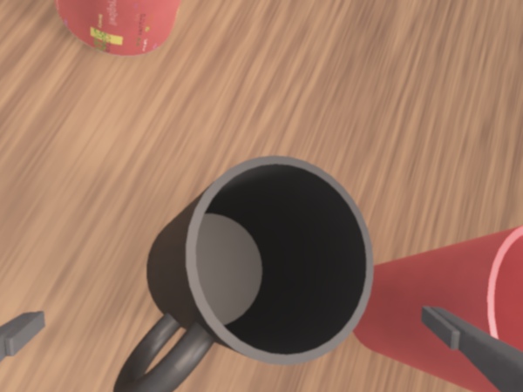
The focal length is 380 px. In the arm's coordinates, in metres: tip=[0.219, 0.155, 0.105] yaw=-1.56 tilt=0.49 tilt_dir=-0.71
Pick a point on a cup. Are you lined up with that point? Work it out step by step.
Cup: pixel (455, 291)
Going straight down, the gripper lands at: (173, 304)
Offset right in the picture ≈ 0.101 m
Offset up in the picture ≈ 0.006 m
Picture right, in the arm's axes = (cos(yaw), sin(yaw)) = (cos(-1.56), sin(-1.56)) = (0.011, -1.000)
Picture up, in the arm's axes = (-sin(yaw), cos(yaw)) = (1.000, 0.011)
Move = offset right × picture right + offset up × picture up = 0.101 × (0.011, -1.000) + 0.006 × (1.000, 0.011) = (0.007, -0.101) m
Target = tip + move = (0.219, 0.155) + (0.007, -0.101) = (0.226, 0.054) m
Distance to move = √(0.007² + (-0.101)²) = 0.101 m
Lined up (within 0.02 m)? 0.101 ≥ 0.02, so no
